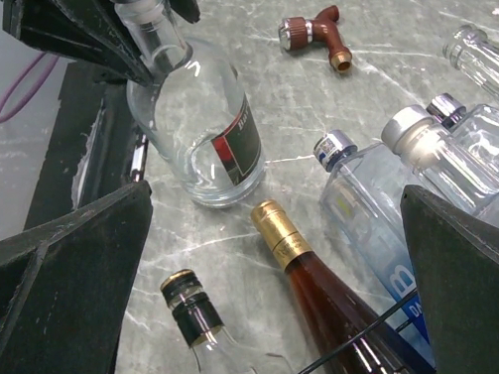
required lateral move for the amber bottle @ [380, 358]: Right.
end effector advance needed to reach the brown tap @ [299, 31]: 351 mm.
fingertip-to-gold cap @ [287, 242] distance: 212 mm.
left or right from the fingertips to the brown tap @ [299, 31]: Right.
